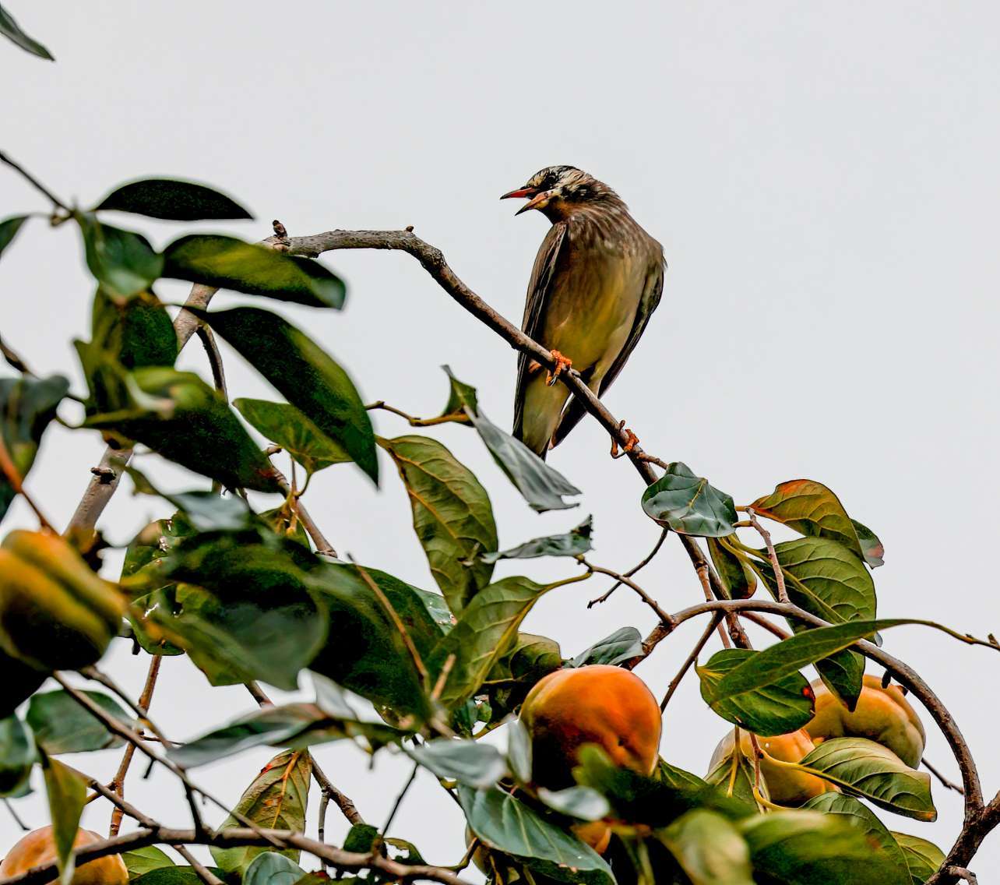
Jaw opening for the ripening persimmon at (590, 721)? Use a full sentence.
The real-world width of the ripening persimmon at (590, 721) is close to 6.6cm.
How much length does the dark green leaf at (796, 654) have? Use a full sentence.
In real life, the dark green leaf at (796, 654) is about 11.3cm long.
distance camera the dark green leaf at (796, 654)
Use a full sentence.
In this image, the depth of the dark green leaf at (796, 654) is roughly 88.3cm.
